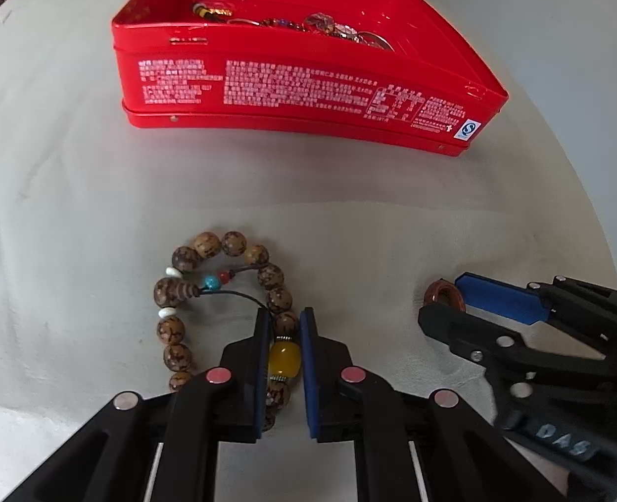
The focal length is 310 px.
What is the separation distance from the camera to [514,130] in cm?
28.8

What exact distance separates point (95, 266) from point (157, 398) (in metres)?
0.074

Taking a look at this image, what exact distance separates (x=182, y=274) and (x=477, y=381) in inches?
6.45

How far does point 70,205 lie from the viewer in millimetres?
116

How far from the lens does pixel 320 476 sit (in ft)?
0.337

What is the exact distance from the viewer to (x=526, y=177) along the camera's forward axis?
0.246 m

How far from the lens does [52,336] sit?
92 mm

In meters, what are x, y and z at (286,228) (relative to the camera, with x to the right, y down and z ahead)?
(-0.010, -0.011, 0.145)

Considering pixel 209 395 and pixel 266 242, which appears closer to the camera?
pixel 209 395

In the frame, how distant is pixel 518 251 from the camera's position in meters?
0.193

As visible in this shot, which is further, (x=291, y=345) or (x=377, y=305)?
(x=377, y=305)

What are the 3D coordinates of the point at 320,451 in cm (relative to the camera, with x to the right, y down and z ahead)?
(0.7, 8.4, 10.8)

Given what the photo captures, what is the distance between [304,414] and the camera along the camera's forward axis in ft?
0.371

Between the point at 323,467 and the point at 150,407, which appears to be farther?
the point at 323,467

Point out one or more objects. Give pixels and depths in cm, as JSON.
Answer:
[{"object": "tin", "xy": [285, 84], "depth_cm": 13.9}]

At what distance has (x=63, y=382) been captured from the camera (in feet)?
0.284

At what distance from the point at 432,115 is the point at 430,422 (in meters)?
0.173

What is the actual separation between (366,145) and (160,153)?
12.6 centimetres
